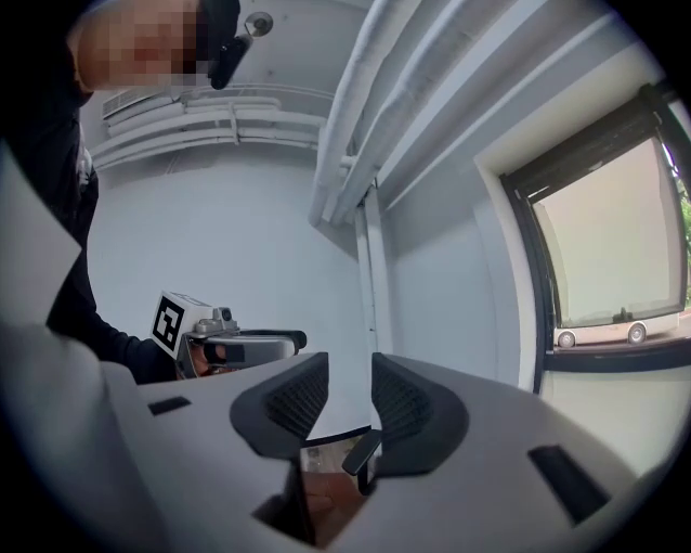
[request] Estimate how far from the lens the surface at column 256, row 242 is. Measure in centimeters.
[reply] 124.8cm
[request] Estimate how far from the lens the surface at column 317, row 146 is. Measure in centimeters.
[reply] 130.3cm
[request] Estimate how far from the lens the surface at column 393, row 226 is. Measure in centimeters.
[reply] 114.5cm
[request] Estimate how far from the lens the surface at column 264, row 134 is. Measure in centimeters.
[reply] 110.5cm
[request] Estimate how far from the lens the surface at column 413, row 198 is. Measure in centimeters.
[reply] 92.4cm
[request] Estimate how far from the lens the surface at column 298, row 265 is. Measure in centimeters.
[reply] 132.5cm
